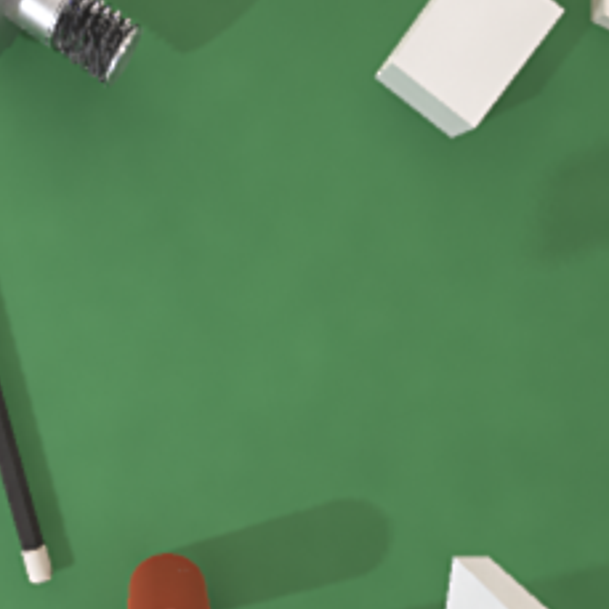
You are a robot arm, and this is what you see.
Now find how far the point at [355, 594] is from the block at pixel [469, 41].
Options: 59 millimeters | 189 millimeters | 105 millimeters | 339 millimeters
189 millimeters
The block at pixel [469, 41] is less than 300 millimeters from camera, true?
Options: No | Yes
Yes
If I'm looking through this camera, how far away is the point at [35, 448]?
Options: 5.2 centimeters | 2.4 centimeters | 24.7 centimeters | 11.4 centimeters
24.7 centimeters
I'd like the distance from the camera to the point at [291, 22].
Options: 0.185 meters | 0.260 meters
0.260 meters
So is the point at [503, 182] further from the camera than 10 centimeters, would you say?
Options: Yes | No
Yes
